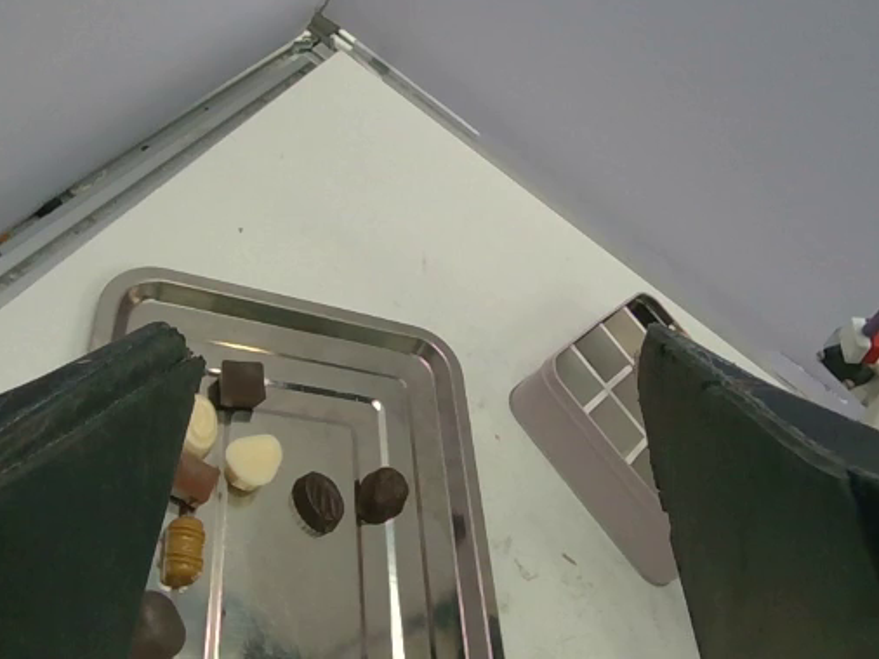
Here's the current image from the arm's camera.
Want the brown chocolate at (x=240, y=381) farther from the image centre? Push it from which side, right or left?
Right.

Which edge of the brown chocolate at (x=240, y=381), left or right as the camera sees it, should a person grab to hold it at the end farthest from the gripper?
Left.

